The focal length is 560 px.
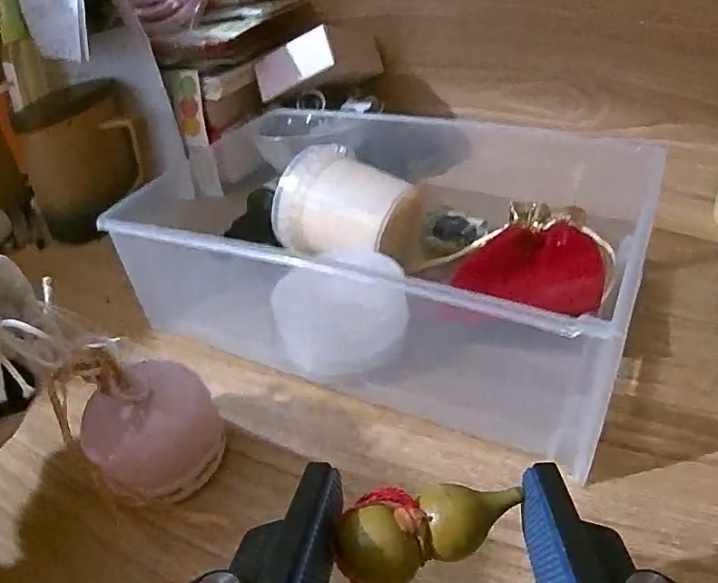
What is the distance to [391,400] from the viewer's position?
241mm

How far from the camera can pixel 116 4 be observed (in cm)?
34.2

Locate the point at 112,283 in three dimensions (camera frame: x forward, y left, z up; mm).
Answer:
(366, 173, 8)

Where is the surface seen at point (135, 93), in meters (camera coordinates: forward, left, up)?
(0.408, 0.182, 0.160)

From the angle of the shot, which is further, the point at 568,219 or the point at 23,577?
the point at 568,219

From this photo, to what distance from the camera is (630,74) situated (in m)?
0.35

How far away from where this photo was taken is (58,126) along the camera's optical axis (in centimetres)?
36.3

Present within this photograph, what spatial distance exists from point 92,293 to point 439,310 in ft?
0.90

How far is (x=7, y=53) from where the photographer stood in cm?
38.6

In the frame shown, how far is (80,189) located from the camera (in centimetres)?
39.8

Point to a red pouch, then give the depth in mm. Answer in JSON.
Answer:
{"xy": [536, 275], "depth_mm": 258}

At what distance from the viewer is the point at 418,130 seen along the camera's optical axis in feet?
1.07

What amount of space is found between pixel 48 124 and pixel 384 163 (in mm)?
253

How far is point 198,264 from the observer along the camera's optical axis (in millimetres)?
250

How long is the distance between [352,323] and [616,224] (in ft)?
0.57

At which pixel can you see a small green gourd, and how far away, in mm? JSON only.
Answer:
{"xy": [410, 540], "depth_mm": 102}

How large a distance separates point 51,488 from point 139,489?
66 millimetres

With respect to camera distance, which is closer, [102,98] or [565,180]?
[565,180]

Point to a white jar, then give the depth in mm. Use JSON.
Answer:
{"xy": [337, 202], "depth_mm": 292}

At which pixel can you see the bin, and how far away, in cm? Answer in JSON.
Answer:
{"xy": [582, 393], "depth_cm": 17.4}
